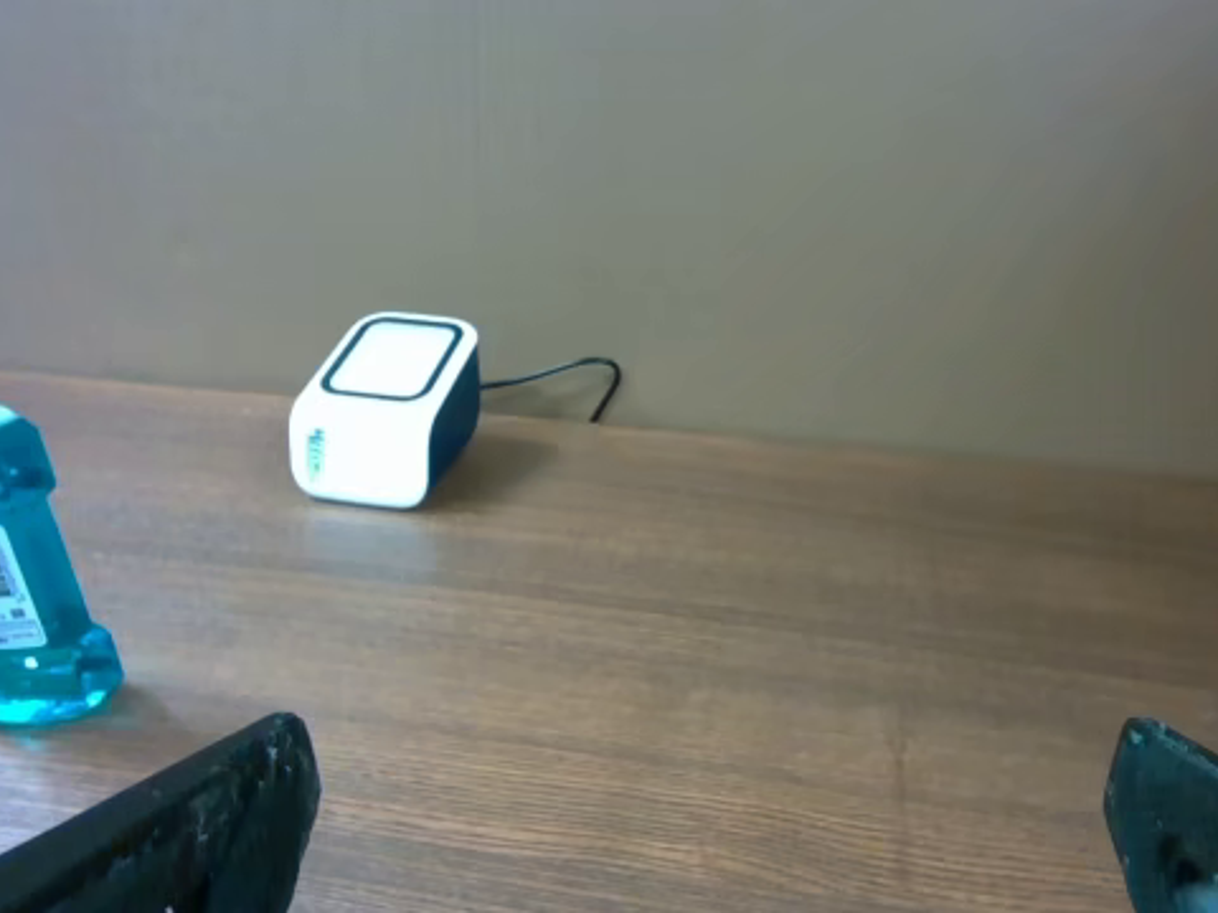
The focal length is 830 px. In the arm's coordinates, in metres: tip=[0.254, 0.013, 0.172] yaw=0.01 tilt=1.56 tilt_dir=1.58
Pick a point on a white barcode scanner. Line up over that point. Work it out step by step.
White barcode scanner: at (384, 409)
Where the gripper would land: below the picture
Offset right in the picture ≈ -0.191 m
Offset up in the picture ≈ 0.385 m
Picture right, in the arm's axes = (cos(yaw), sin(yaw)) = (cos(0.01), sin(0.01)) = (1.000, 0.010)
Picture up, in the arm's axes = (-sin(yaw), cos(yaw)) = (-0.010, 1.000)
Move = offset right × picture right + offset up × picture up = -0.191 × (1.000, 0.010) + 0.385 × (-0.010, 1.000) = (-0.195, 0.383) m
New position = tip + move = (0.254, 0.013) + (-0.195, 0.383) = (0.059, 0.396) m
Length of the move = √((-0.195)² + 0.383²) = 0.430 m
Already lined up (within 0.02 m)? 0.430 ≥ 0.02, so no
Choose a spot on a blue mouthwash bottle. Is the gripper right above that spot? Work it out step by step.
Blue mouthwash bottle: at (13, 658)
Where the gripper would land: below the picture
Offset right in the picture ≈ -0.265 m
Offset up in the picture ≈ 0.182 m
Picture right, in the arm's axes = (cos(yaw), sin(yaw)) = (cos(0.01), sin(0.01)) = (1.000, 0.010)
Picture up, in the arm's axes = (-sin(yaw), cos(yaw)) = (-0.010, 1.000)
Move = offset right × picture right + offset up × picture up = -0.265 × (1.000, 0.010) + 0.182 × (-0.010, 1.000) = (-0.267, 0.179) m
New position = tip + move = (0.254, 0.013) + (-0.267, 0.179) = (-0.013, 0.192) m
Length of the move = √((-0.267)² + 0.179²) = 0.321 m
Lined up (within 0.02 m)? 0.321 ≥ 0.02, so no
